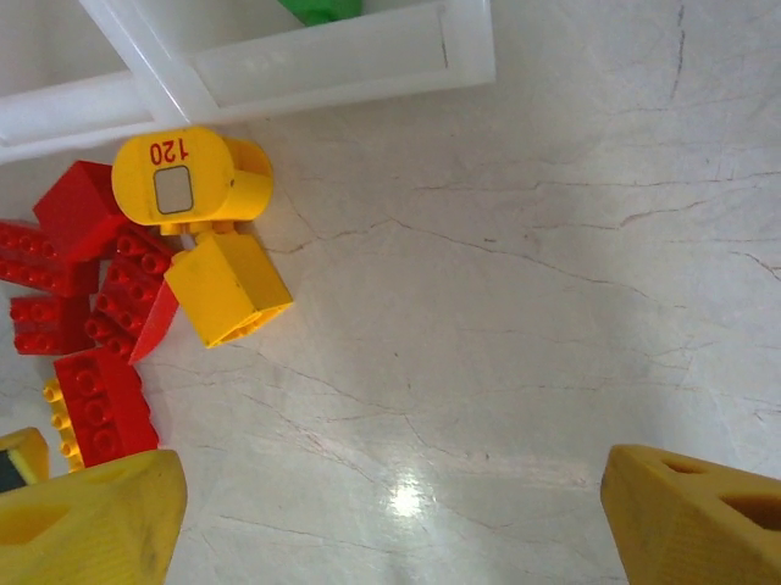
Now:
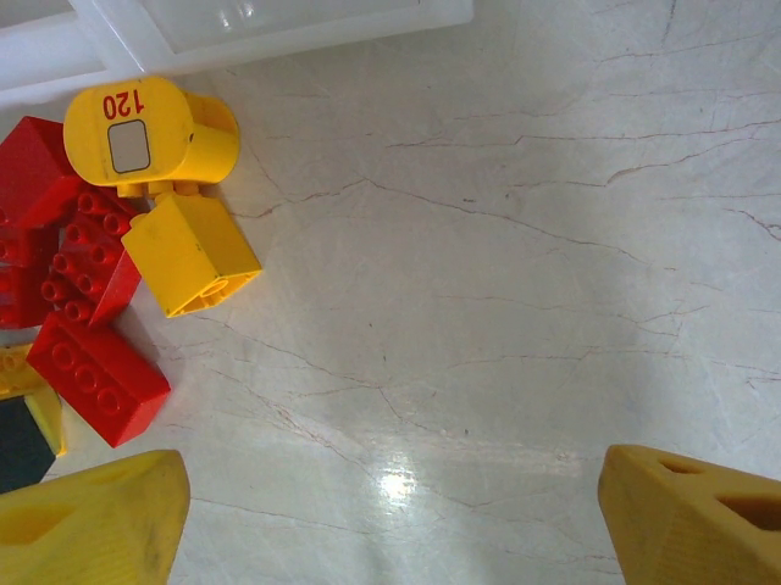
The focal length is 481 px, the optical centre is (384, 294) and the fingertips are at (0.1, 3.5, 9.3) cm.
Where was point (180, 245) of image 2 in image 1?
[220, 281]
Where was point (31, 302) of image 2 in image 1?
[72, 332]
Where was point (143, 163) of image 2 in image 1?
[186, 205]
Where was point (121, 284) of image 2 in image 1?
[161, 317]
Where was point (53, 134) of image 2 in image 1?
[101, 177]
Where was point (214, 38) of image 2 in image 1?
[256, 94]
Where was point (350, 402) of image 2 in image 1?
[376, 427]
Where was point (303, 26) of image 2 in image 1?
[339, 85]
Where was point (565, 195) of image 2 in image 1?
[581, 237]
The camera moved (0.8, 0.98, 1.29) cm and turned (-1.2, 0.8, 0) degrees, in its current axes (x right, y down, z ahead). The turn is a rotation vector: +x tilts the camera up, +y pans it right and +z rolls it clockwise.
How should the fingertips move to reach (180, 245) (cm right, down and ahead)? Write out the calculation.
In image 1: (220, 281)
Lens distortion: small
Corrected for the turn = (220, 281) rotated by (1.2, -0.8, 0) degrees = (212, 271)
Shift in x = 212 - 180 = 32 px
Pixels from centre = 212 - 384 = -172 px
Depth = (focal length * move right - pixels from centre * move ahead) / shift = (481 * 0.8 - (-172) * 1.29) / 32 = (384.8 - (-221.88)) / 32 = 606.68 / 32 = 19.0 cm
Right of the camera = (x - centre x) * depth / focal length = (180 - 384) * 19.0 / 481 = -8.1 cm
Down from the camera = (y - centre y) * depth / focal length = (245 - 294) * 19.0 / 481 = -1.9 cm
From the fingertips = (right, down, depth) - fingertips = (-8.1, -1.9, 19.0) - (0.1, 3.5, 9.3) = (-8.2, -5.4, 9.7) cm
Would the fingertips close on that exact spot? no
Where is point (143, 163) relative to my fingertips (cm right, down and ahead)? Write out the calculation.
In image 1: (186, 205)
Lens distortion: small
Corrected for the turn = (186, 205) rotated by (1.2, -0.8, 0) degrees = (177, 194)
Shift in x = 177 - 143 = 34 px
Pixels from centre = 177 - 384 = -207 px
Depth = (focal length * move right - pixels from centre * move ahead) / shift = (481 * 0.8 - (-207) * 1.29) / 34 = (384.8 - (-267.03)) / 34 = 651.83 / 34 = 19.2 cm
Right of the camera = (x - centre x) * depth / focal length = (143 - 384) * 19.2 / 481 = -9.6 cm
Down from the camera = (y - centre y) * depth / focal length = (163 - 294) * 19.2 / 481 = -5.2 cm
From the fingertips = (right, down, depth) - fingertips = (-9.6, -5.2, 19.2) - (0.1, 3.5, 9.3) = (-9.7, -8.7, 9.9) cm
Would the fingertips close on that exact spot? no
